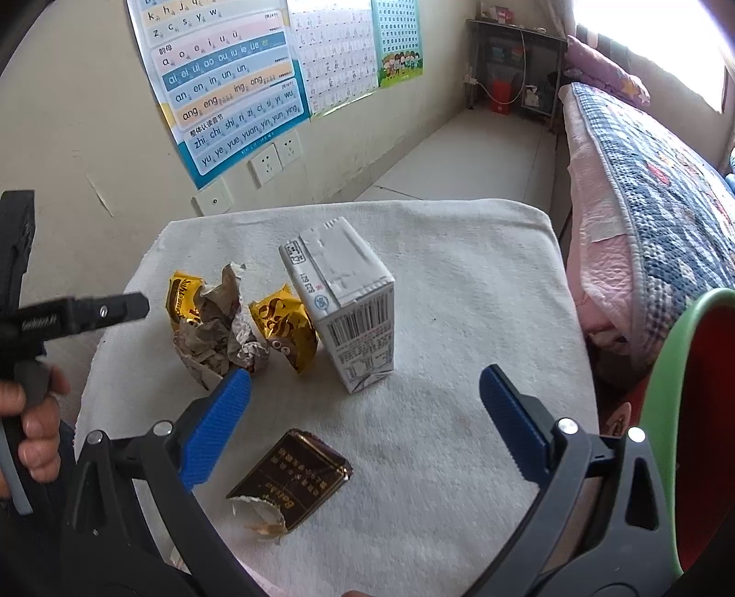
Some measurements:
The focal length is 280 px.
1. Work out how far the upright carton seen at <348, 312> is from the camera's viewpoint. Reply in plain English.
Depth: 0.113m.
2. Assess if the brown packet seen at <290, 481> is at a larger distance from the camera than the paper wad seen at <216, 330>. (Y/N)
N
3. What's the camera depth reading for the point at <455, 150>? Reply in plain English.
The camera is 1.259m from the point at <455, 150>.
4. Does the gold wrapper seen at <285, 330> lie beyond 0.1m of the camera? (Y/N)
Y
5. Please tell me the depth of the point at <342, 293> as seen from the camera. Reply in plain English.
Roughly 0.113m.
